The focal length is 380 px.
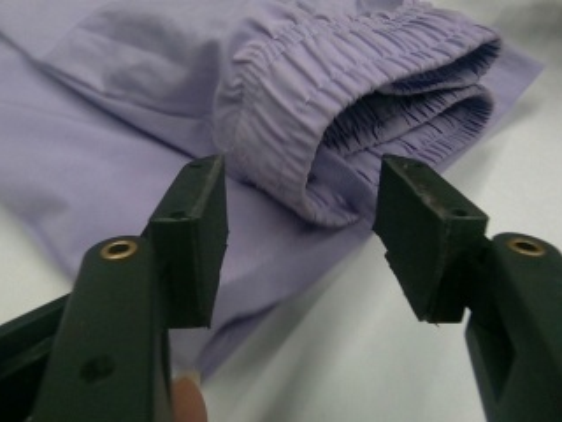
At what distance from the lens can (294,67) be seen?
102 mm

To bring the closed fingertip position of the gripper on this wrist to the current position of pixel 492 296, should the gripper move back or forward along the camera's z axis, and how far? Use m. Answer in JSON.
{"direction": "back", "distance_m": 0.055}

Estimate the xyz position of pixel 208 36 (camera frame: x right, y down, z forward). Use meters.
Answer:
(-0.021, -0.051, 0.111)

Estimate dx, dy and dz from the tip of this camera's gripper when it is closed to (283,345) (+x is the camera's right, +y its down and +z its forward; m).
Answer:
(-0.004, 0.045, 0.007)

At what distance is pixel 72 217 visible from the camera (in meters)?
0.125

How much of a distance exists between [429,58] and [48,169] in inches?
5.15

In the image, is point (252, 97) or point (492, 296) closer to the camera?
point (492, 296)

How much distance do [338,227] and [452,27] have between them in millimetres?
74

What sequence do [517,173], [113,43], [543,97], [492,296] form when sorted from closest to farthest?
[492,296]
[113,43]
[517,173]
[543,97]

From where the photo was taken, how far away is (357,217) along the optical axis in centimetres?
12.7

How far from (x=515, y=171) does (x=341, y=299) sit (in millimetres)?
105

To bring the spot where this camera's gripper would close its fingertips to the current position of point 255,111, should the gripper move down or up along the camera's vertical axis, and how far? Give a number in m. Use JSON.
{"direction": "up", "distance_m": 0.023}

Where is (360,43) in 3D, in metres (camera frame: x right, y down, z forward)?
(0.023, -0.048, 0.109)

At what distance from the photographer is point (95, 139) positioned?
0.143m

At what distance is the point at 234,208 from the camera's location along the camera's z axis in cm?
13.4

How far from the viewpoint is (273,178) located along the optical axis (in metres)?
0.109

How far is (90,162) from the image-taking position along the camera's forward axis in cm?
13.8

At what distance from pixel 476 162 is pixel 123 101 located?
0.491 ft

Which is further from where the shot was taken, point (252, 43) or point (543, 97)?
point (543, 97)

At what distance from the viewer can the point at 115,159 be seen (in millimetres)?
140

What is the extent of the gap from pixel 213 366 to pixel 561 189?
159 millimetres

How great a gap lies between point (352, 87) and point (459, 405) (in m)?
0.094

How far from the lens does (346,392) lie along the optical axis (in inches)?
4.27

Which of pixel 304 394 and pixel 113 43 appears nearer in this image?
pixel 304 394

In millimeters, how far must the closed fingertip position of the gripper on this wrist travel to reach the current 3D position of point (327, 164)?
15

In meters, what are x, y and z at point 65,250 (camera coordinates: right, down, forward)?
(-0.067, 0.012, 0.118)

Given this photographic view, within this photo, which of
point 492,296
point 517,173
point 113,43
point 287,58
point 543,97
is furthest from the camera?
point 543,97
